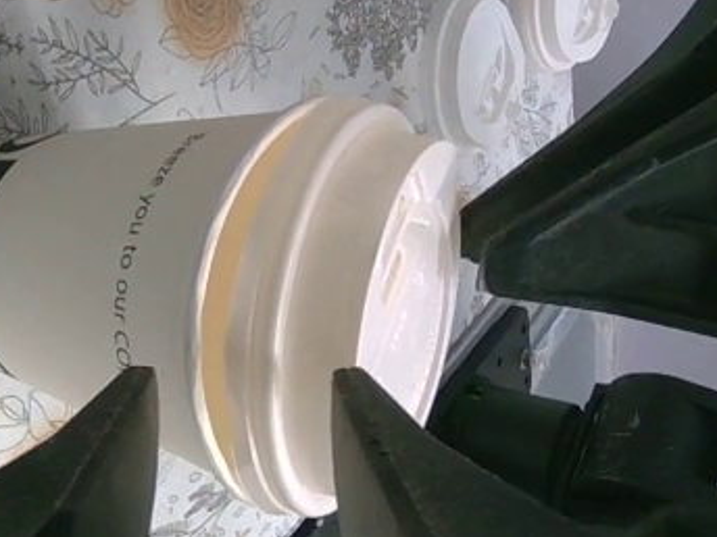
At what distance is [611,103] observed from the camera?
0.760ft

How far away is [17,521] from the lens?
0.078 m

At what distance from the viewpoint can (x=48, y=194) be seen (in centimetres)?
19.1

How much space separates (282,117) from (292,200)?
0.021 metres

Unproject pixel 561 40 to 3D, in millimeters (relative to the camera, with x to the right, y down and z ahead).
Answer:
(115, -131, 527)

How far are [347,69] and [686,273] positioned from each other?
216 millimetres

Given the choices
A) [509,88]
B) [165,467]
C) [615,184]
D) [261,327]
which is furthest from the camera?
[509,88]

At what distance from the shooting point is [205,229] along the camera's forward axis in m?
0.158

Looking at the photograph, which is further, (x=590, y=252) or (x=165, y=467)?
(x=165, y=467)

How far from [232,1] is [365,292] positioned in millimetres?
196

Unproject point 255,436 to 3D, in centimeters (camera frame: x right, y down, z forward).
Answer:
(-1.9, 3.1, 16.4)

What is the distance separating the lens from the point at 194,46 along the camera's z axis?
30.7 centimetres

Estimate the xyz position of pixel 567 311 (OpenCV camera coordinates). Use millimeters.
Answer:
(158, 33, 711)

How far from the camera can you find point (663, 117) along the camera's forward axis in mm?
224

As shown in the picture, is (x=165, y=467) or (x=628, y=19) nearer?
(x=165, y=467)

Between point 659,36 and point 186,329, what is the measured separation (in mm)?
618

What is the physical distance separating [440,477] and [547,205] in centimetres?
12.3

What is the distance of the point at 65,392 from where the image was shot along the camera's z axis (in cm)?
19.5

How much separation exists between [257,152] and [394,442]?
0.247 feet

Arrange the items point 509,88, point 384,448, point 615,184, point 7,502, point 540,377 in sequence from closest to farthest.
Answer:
point 7,502
point 384,448
point 615,184
point 509,88
point 540,377

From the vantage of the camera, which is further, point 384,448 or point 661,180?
point 661,180

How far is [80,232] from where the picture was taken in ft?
0.587

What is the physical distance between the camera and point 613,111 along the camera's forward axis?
228 mm
